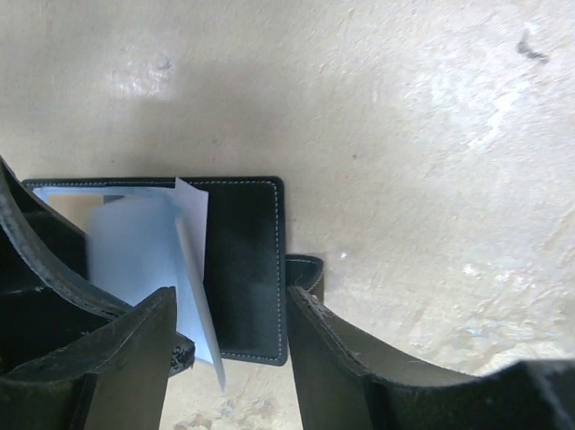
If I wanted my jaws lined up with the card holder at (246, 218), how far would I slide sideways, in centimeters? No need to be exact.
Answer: 1 cm right
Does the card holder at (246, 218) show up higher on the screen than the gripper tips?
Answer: yes
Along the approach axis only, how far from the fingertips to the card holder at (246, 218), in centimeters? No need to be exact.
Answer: 6 cm
